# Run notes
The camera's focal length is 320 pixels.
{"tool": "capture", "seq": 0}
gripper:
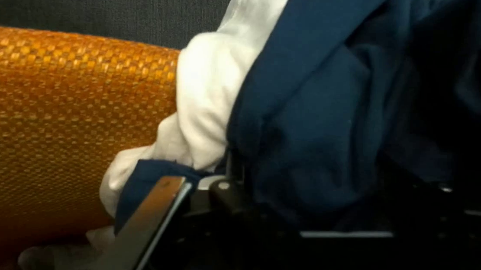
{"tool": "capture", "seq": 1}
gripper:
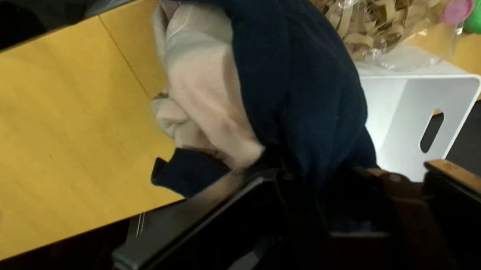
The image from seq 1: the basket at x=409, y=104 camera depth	0.652 m
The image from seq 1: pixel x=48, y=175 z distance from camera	0.714 m
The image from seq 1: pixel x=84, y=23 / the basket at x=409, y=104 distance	0.635 m
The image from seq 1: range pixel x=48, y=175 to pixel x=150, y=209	0.237 m
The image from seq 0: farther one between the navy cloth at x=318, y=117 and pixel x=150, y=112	pixel x=150, y=112
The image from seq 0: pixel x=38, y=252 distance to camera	0.404 m
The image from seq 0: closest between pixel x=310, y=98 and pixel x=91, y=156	pixel x=310, y=98
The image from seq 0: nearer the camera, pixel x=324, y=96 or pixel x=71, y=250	pixel x=324, y=96
